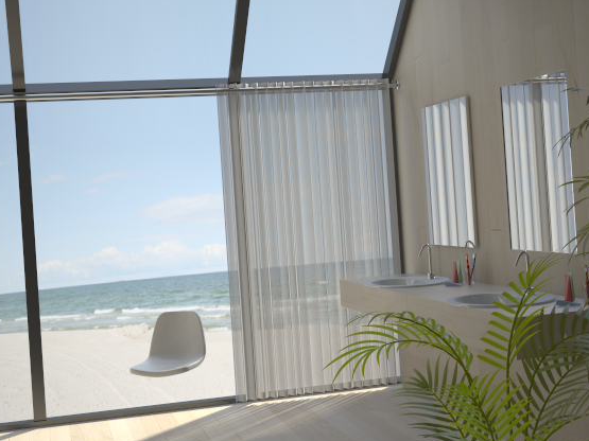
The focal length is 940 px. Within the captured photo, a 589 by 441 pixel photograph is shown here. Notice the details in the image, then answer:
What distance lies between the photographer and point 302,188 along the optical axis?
627cm

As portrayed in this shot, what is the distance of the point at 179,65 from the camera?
1627 centimetres

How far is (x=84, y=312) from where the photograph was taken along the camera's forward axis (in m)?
16.0

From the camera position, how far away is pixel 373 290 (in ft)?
18.3

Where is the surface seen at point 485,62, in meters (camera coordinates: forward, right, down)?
(5.12, 1.05, -0.87)

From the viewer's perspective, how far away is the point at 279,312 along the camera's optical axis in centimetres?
619

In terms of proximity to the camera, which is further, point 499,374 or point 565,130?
point 499,374

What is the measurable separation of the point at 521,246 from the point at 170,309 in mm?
11973

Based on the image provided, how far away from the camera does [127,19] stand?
16.1 meters

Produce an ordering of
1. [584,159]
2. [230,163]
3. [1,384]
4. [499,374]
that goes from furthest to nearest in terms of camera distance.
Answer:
[1,384] → [230,163] → [499,374] → [584,159]

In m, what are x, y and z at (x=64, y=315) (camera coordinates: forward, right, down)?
(15.95, -3.90, 1.60)

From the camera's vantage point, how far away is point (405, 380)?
20.6 feet

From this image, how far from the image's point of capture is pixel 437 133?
5.75 meters

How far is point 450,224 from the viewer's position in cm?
567

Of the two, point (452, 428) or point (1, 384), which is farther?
point (1, 384)

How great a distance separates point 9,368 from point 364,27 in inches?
330

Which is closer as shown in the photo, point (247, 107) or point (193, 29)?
point (247, 107)

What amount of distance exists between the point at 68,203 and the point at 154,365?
35.5ft

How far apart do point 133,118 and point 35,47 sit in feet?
6.58

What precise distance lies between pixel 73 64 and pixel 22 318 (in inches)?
173

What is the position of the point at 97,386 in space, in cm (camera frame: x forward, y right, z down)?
(1610, -336, 283)

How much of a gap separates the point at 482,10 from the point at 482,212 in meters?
1.12

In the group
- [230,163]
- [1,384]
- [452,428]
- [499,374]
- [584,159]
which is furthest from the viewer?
[1,384]
